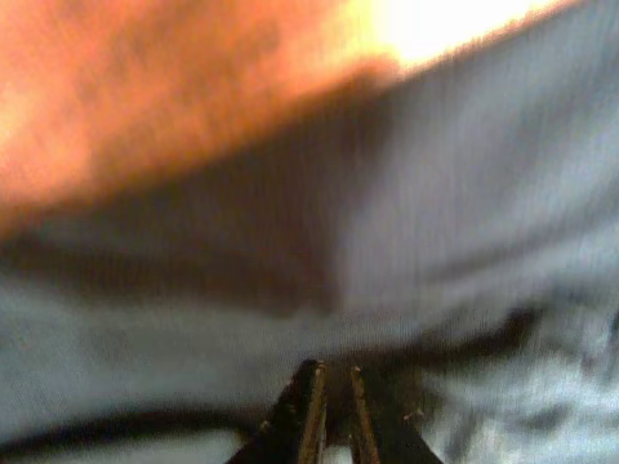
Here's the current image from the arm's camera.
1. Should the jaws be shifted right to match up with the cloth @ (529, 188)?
Yep
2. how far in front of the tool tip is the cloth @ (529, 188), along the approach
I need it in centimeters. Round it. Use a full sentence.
Counting only the direction the gripper points, the cloth @ (529, 188) is ahead of the jaw tips by 3 centimetres.
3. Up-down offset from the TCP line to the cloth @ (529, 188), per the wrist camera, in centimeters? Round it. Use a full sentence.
To bring the jaws onto the cloth @ (529, 188) vertically in the wrist view, the gripper should travel 4 centimetres up.
